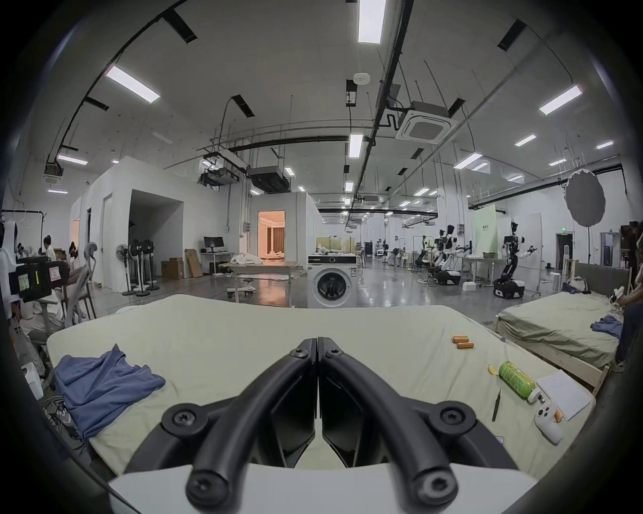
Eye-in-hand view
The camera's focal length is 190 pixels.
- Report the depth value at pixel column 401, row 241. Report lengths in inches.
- 332.4 in from the camera.
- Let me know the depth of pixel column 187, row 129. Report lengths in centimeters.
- Looks like 479.9 cm.
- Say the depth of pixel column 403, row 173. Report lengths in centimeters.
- It's 890.3 cm away.
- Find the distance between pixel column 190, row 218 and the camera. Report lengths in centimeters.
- 501.0 cm from the camera.
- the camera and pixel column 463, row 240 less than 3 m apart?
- no
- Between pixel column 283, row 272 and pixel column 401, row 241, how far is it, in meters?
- Just about 7.504 m.
